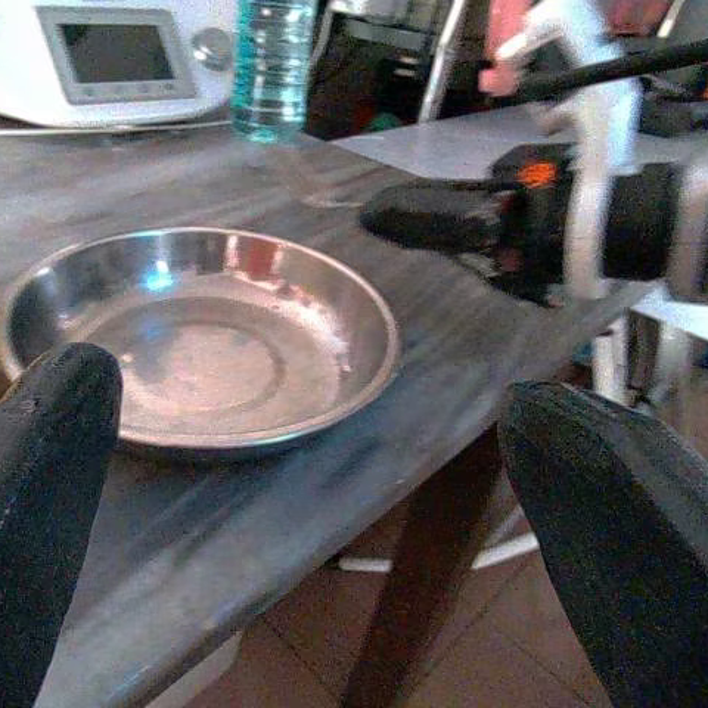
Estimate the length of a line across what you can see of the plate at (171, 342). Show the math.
Real span ≈ 15.1 cm
Edge pixels: (6, 342), (397, 342)
Span in pixels = 397 - 6 = 391 px
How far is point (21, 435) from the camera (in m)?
0.070
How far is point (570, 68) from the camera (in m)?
0.229
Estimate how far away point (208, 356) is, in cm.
26.9
